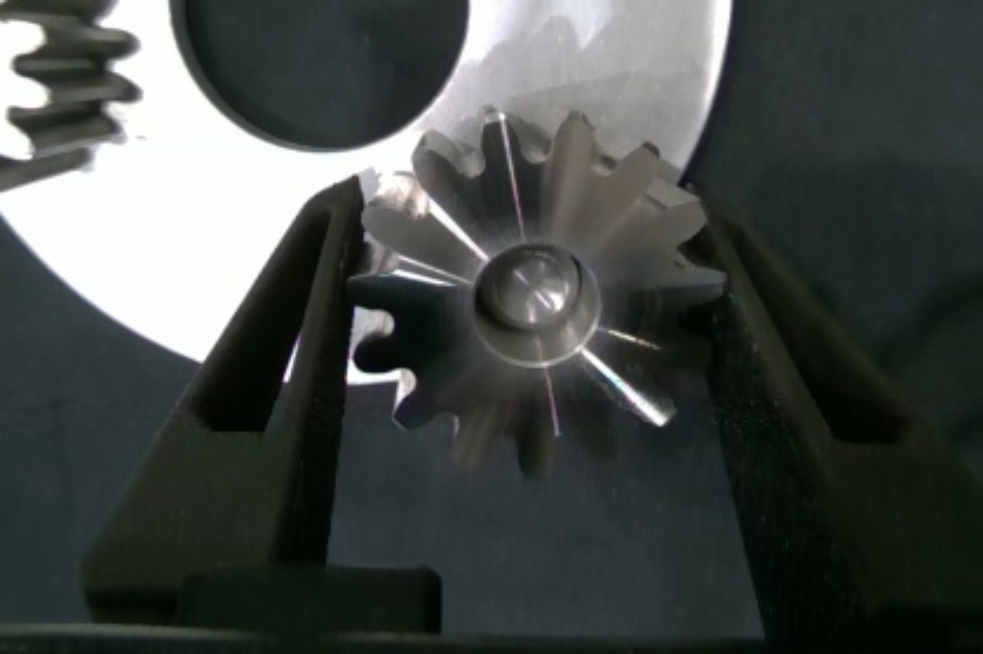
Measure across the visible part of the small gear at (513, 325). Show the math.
Physical size ≈ 4.7 cm
Edge pixels: (461, 459), (591, 128)
Size in the image = sqrt((591 - 461)^2 + (459 - 128)^2) = 356 px
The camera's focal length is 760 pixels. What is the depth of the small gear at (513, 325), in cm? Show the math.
Depth = focal length * physical size / size in the image = 760 * 4.7 / 356 = 10.0 cm
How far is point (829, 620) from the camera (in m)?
0.071
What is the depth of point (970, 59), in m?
0.137
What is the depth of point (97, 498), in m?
0.159
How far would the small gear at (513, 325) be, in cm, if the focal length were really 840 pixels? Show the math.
Depth = focal length * physical size / size in the image = 840 * 4.7 / 356 = 11.1 cm
